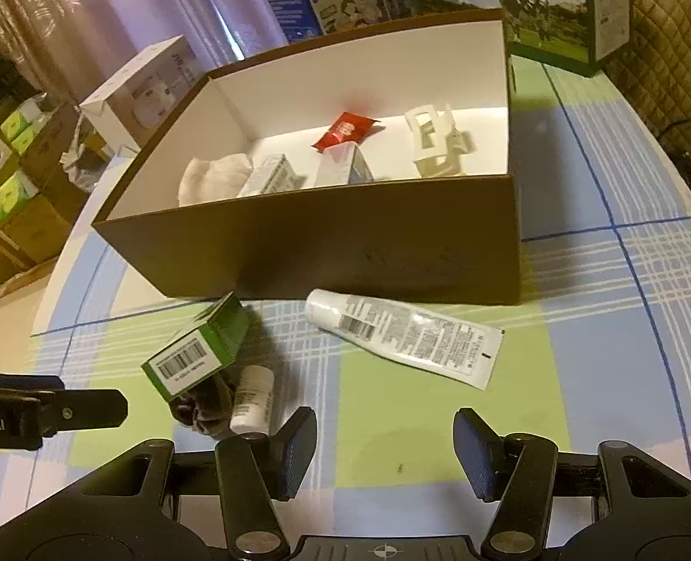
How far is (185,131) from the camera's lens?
442mm

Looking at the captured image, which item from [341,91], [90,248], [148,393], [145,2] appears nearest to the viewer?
[148,393]

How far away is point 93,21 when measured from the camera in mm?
1274

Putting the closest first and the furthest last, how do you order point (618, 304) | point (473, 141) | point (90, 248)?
1. point (618, 304)
2. point (473, 141)
3. point (90, 248)

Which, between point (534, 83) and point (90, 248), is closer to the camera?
point (534, 83)

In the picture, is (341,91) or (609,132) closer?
(609,132)

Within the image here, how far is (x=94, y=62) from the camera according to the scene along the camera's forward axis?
1.420 m

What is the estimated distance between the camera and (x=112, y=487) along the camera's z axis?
0.227 feet

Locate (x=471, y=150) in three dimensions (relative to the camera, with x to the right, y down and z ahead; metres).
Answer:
(0.118, -0.126, 0.392)

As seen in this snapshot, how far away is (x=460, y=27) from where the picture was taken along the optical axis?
13.80 inches

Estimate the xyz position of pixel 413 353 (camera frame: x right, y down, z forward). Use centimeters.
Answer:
(4.5, 4.8, 28.5)

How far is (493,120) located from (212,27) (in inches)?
52.25

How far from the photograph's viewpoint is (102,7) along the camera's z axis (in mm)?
1231

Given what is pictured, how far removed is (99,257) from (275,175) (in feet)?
0.998

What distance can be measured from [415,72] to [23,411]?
0.430 m

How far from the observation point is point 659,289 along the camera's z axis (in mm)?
249

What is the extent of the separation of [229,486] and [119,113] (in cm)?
68.2

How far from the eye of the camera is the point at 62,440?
0.367 meters

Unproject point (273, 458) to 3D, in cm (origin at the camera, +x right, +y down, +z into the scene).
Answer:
(-1.8, 4.2, 9.7)

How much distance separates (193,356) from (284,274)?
10.1 cm

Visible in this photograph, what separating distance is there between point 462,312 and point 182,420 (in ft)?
0.742

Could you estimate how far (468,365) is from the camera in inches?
10.61

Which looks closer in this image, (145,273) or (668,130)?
(145,273)
